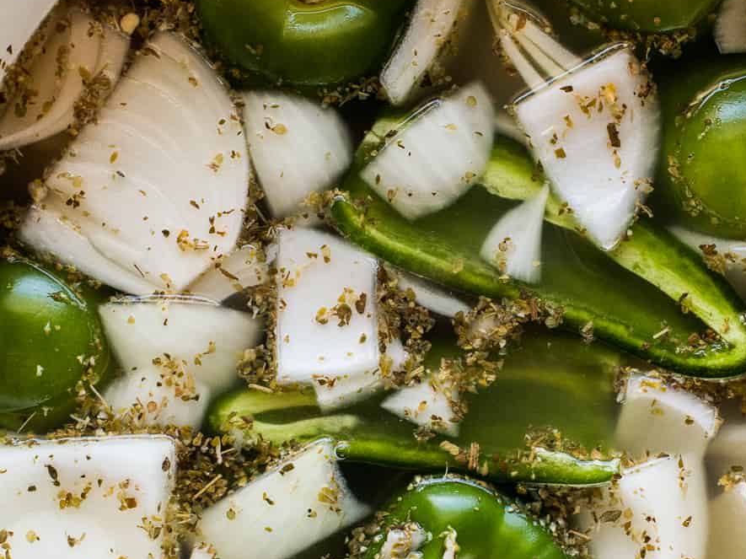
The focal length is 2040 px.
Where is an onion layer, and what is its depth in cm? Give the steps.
Position in the image: (149, 179)
Edges: (100, 278), (203, 60)
Apparent span = sqrt((203 - 100)^2 + (278 - 60)^2) = 241 px
True span ≈ 5.0 cm
Distance from the camera = focal length * true span / apparent span = 2040 * 5.0 / 241 = 42.3 cm
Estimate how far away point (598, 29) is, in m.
0.426
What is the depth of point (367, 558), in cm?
42.9
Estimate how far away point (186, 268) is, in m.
0.428
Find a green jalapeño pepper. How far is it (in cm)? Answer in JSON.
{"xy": [573, 271], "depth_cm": 43.2}
